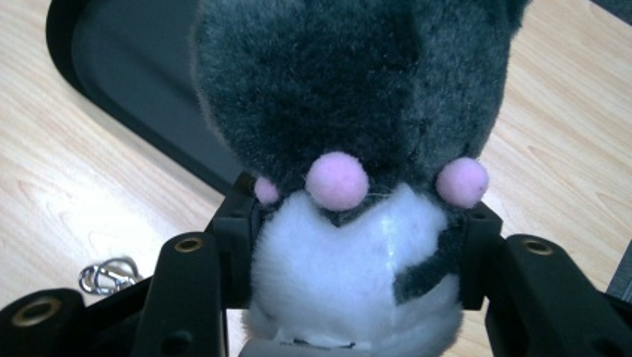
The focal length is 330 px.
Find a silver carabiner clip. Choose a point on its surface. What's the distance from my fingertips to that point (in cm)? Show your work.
Where the fingertips would meet: at (341, 197), depth ≈ 11.2 cm
Silver carabiner clip: at (106, 278), depth ≈ 26.6 cm
Ahead = object depth - fingertip depth = 26.6 - 11.2 = 15.4 cm
Right of the fingertips ≈ -18.2 cm
Down from the fingertips ≈ 7.7 cm
Straight-line distance = √(ahead² + right² + down²) = √(15.4² + (-18.2)² + 7.7²) = 25.1 cm
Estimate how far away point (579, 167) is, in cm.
30.7
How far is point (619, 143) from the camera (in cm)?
31.3
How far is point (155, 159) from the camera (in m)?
0.284
